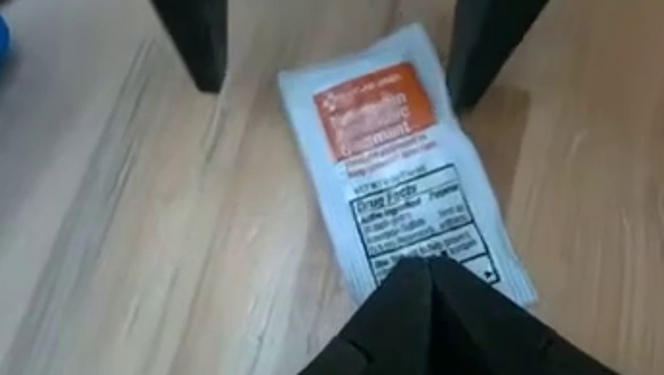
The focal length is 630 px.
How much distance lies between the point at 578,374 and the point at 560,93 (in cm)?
7.0

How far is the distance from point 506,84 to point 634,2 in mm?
32

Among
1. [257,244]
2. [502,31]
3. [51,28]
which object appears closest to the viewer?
[502,31]

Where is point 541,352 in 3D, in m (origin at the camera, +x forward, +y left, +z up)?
(0.069, -0.023, -0.018)

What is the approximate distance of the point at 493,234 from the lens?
0.113m

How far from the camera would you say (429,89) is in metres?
0.125

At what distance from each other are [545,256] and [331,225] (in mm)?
40

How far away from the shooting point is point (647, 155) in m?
0.112

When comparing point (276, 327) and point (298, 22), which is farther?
point (298, 22)

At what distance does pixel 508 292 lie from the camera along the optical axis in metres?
0.109

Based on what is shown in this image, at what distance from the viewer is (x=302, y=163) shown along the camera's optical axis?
12.6 centimetres

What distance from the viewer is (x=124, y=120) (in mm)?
138

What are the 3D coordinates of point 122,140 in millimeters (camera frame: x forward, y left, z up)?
(137, 45, 10)

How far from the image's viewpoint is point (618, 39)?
12.1 cm

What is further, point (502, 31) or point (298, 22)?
point (298, 22)

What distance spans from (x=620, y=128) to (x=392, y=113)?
1.73 inches

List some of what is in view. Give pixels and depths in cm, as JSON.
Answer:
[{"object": "small packet", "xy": [398, 184], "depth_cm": 12.0}]

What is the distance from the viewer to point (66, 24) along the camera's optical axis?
0.151m
